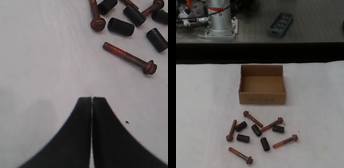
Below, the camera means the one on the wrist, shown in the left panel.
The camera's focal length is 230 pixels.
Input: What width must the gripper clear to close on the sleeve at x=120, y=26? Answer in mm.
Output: Something like 19 mm.
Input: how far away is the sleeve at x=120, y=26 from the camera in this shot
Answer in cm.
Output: It's 31.8 cm away.
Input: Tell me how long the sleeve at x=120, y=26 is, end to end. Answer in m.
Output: About 0.037 m.
